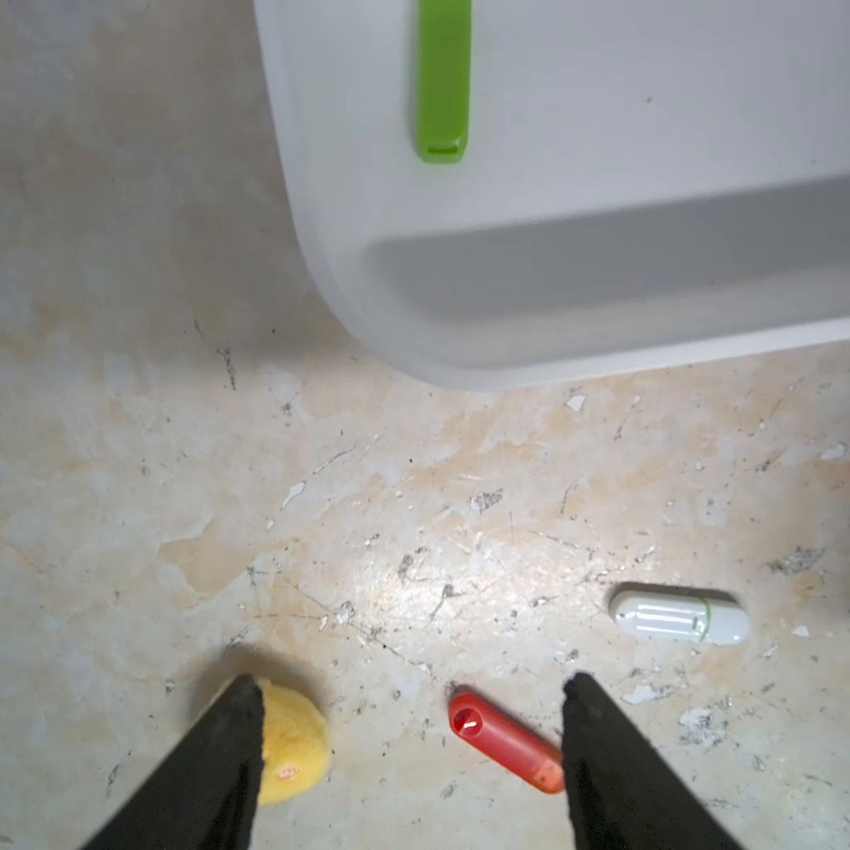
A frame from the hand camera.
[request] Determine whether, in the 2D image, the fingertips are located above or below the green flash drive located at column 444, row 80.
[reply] below
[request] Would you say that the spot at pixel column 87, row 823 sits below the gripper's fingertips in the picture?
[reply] yes
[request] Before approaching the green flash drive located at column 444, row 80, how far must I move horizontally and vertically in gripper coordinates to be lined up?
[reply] 0.005 meters right, 0.113 meters up
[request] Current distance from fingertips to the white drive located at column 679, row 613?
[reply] 0.150 meters
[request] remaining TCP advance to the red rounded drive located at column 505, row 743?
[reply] 0.066 meters
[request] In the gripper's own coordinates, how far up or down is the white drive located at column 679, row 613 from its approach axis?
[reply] 0.068 meters down
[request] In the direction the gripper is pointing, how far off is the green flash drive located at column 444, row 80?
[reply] 0.132 meters
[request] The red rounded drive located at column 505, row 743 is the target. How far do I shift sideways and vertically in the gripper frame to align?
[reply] 0.033 meters right, 0.124 meters down
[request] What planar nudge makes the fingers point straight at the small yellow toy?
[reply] 0.055 meters left, 0.103 meters down
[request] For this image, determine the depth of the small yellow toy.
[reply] 0.190 meters
